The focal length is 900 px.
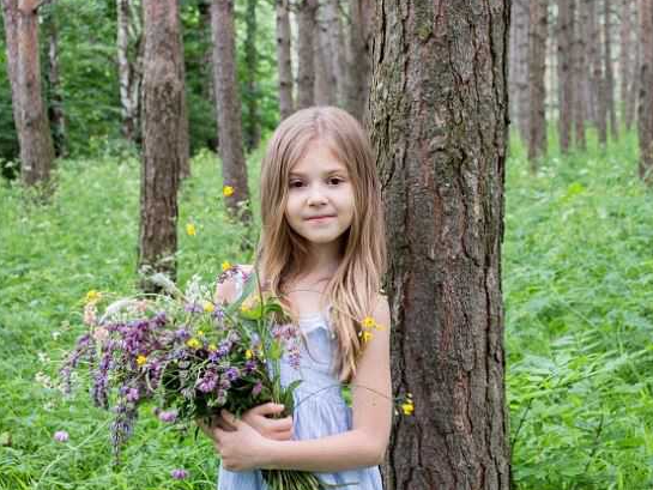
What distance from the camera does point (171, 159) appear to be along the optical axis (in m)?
7.51

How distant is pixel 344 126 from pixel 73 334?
452 cm

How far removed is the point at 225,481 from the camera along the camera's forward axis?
93.3 inches

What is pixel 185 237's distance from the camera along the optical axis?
33.7 feet

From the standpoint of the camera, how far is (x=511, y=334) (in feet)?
18.3

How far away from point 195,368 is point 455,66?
1293 mm

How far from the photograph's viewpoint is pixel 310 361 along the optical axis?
2274 millimetres

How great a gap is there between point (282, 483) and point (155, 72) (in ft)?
19.6

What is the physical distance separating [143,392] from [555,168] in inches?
552

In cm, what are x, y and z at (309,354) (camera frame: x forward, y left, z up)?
(226, 4, -27)

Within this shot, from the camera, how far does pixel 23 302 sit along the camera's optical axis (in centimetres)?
743

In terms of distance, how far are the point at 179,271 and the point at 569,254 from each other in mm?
3577

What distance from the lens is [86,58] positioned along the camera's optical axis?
985 inches

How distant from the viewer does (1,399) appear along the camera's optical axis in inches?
193

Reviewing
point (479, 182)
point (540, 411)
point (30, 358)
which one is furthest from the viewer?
point (30, 358)

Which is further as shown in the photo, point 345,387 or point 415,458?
point 415,458

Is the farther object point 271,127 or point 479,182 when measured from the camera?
point 271,127

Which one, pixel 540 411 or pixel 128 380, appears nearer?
pixel 128 380

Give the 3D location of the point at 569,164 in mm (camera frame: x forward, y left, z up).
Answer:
(15630, -4251, 1404)

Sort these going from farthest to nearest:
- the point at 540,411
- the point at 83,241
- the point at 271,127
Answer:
the point at 271,127, the point at 83,241, the point at 540,411

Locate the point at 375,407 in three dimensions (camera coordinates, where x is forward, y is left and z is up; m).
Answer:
(2.21, -0.12, -0.40)

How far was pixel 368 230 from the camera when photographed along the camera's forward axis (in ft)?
7.71

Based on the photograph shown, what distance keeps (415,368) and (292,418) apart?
0.71m
